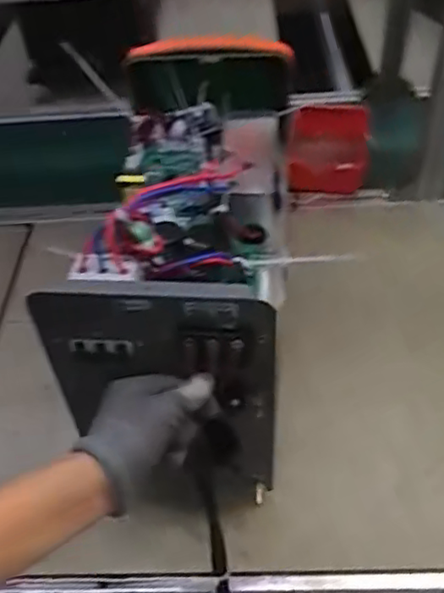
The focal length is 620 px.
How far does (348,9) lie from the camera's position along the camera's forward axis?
5.747 ft

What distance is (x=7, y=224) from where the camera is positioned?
41.10 inches

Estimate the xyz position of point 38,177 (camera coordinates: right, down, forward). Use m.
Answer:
(-0.320, -0.207, 1.082)

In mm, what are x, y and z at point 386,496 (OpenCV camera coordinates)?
(190, 232, 708)

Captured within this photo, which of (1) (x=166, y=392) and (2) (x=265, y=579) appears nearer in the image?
(1) (x=166, y=392)

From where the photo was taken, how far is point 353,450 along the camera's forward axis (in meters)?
0.833

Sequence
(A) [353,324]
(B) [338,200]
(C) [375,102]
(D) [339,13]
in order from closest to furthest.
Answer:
(A) [353,324] < (B) [338,200] < (C) [375,102] < (D) [339,13]

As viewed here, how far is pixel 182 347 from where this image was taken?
49.7 centimetres

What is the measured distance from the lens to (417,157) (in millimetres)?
1060

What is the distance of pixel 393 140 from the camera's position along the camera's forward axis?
111.0 centimetres

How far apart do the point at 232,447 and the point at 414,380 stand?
1.074 feet

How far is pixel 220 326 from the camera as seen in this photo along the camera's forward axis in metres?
0.482

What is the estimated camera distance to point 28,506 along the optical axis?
0.402 meters

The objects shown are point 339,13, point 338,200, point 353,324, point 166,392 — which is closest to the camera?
point 166,392

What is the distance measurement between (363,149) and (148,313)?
730 millimetres

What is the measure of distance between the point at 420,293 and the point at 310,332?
5.74 inches

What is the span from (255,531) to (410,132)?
2.444ft

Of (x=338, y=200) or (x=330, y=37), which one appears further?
(x=330, y=37)

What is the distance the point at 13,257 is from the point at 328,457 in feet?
2.021

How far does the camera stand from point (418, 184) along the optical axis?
1.051 meters

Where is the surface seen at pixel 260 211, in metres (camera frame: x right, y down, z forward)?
(0.043, -0.093, 0.686)

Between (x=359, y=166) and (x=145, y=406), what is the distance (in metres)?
0.732

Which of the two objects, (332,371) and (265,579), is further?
(332,371)
